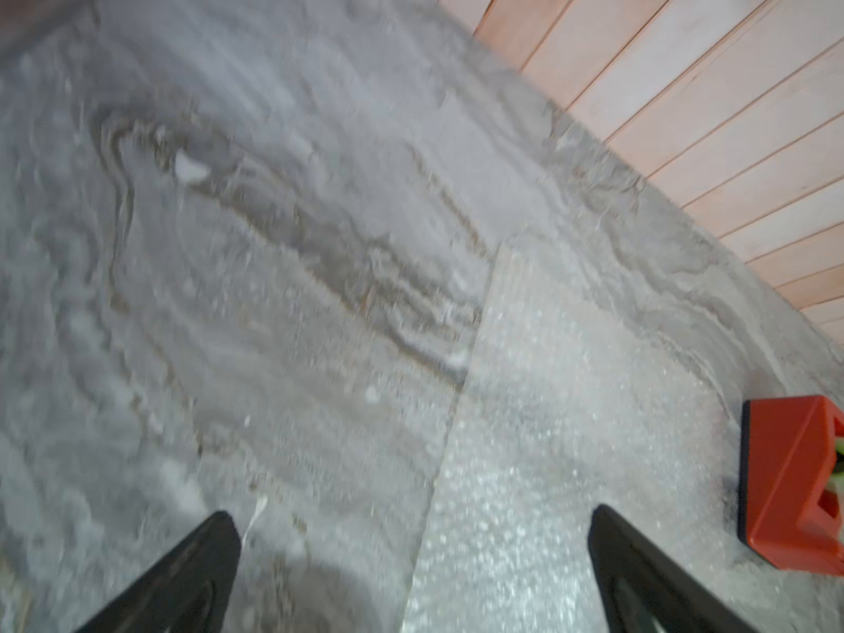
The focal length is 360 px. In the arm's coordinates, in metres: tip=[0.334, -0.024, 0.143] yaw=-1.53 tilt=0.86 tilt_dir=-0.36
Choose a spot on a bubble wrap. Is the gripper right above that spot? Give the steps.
Bubble wrap: at (585, 423)
Spot straight below the gripper: (321, 481)
Gap right in the image ≈ 0.218 m
Gap up in the image ≈ 0.033 m
Image right, in the arm's axes = (cos(yaw), sin(yaw)) = (cos(-1.53), sin(-1.53)) = (0.041, -0.999)
Image up, in the arm's axes = (-sin(yaw), cos(yaw)) = (0.999, 0.041)
Move = gap right * image right + gap up * image up = 0.218 * (0.041, -0.999) + 0.033 * (0.999, 0.041) = (0.042, -0.216) m
Goal = tip + move = (0.334, -0.024) + (0.042, -0.216) = (0.376, -0.240) m
Distance to move = sqrt(0.042^2 + (-0.216)^2) = 0.220 m
Lined up (within 0.02 m)? 0.220 >= 0.02, so no
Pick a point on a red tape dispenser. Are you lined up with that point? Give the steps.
Red tape dispenser: at (807, 469)
Spot straight below the gripper: (321, 481)
Gap right in the image ≈ 0.428 m
Gap up in the image ≈ -0.004 m
Image right, in the arm's axes = (cos(yaw), sin(yaw)) = (cos(-1.53), sin(-1.53)) = (0.041, -0.999)
Image up, in the arm's axes = (-sin(yaw), cos(yaw)) = (0.999, 0.041)
Move = gap right * image right + gap up * image up = 0.428 * (0.041, -0.999) + (-0.004) * (0.999, 0.041) = (0.014, -0.428) m
Goal = tip + move = (0.334, -0.024) + (0.014, -0.428) = (0.348, -0.452) m
Distance to move = sqrt(0.014^2 + (-0.428)^2) = 0.428 m
Lined up (within 0.02 m)? 0.428 >= 0.02, so no
